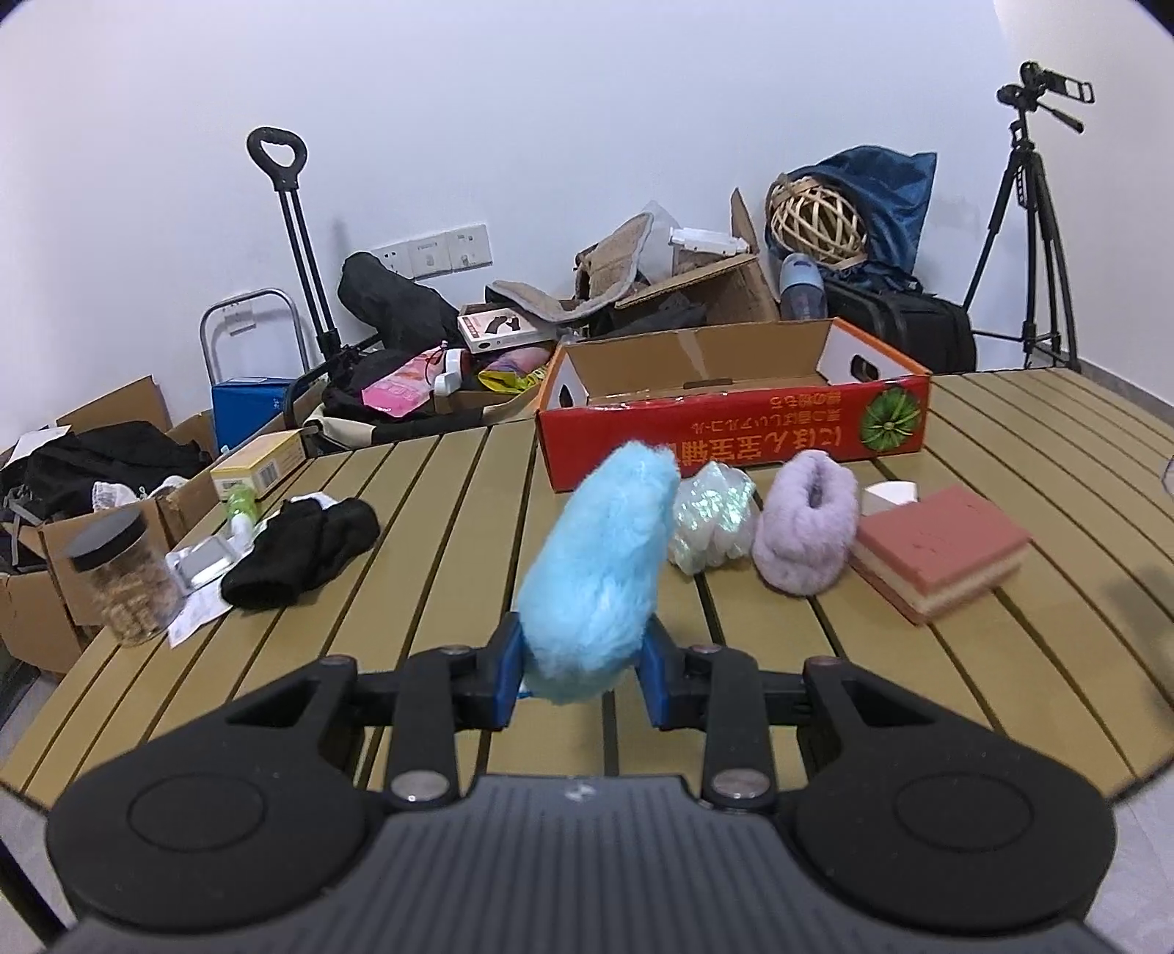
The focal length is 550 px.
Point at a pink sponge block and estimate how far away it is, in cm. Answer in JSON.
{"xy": [943, 547], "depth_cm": 25.3}
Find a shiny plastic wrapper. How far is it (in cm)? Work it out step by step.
Location: (712, 518)
Endpoints: (703, 571), (726, 465)
Apparent size = √((726 - 703)² + (571 - 465)²) = 108 px
Actual size ≈ 6.5 cm
Distance = focal length · actual size / apparent size = 550 · 6.5 / 108 = 33.1 cm
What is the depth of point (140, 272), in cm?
100.2
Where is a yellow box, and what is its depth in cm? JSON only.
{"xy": [257, 463], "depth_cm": 55.3}
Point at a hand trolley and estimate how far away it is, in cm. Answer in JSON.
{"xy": [294, 243], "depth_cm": 79.2}
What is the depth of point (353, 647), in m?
0.314
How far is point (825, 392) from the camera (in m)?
0.391
